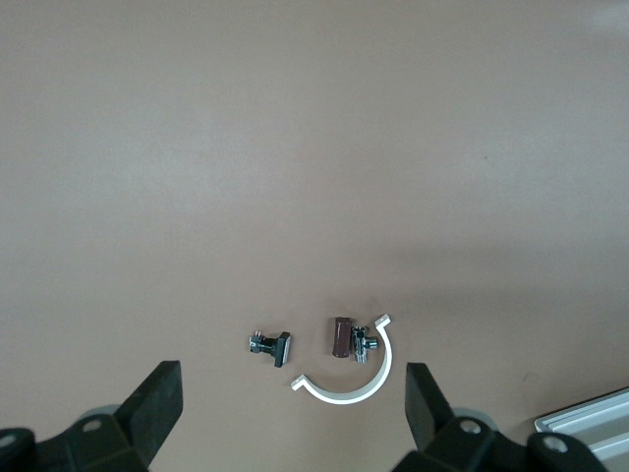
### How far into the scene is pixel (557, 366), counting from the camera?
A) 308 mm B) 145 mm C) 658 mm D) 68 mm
C

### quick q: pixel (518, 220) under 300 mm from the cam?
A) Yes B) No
B

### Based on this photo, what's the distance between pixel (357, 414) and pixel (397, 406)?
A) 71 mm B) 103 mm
A

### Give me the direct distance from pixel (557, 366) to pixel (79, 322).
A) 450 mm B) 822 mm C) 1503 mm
B

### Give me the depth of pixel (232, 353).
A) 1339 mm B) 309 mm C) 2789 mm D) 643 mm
D

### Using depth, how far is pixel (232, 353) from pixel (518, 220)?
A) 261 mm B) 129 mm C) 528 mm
C

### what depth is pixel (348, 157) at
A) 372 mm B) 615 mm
B

